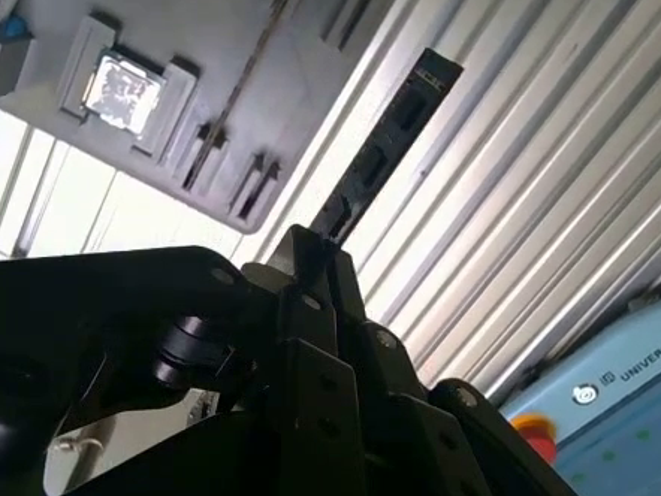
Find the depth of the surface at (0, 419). About 6.1 cm.
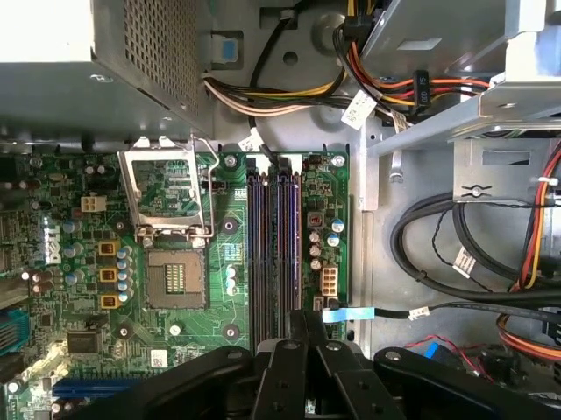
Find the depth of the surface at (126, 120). About 16.8 cm.
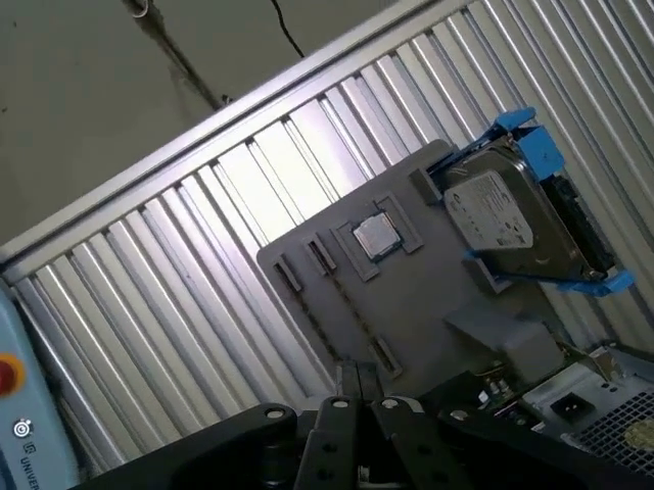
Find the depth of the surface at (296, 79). About 37.3 cm.
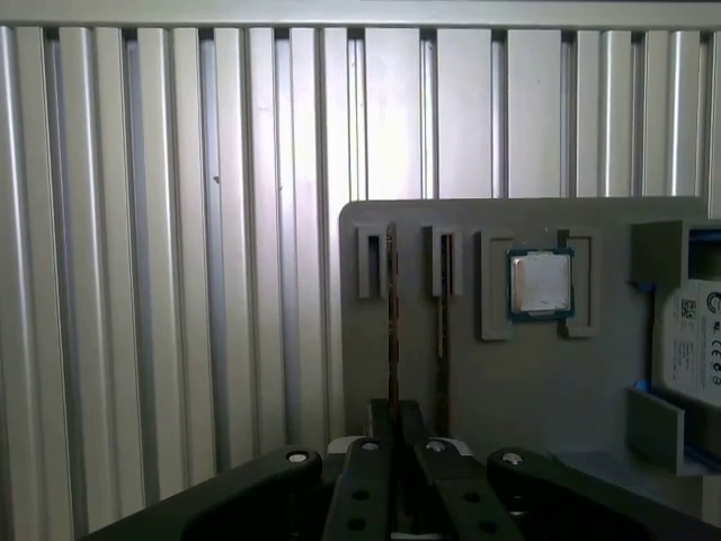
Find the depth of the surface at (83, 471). About 24.5 cm.
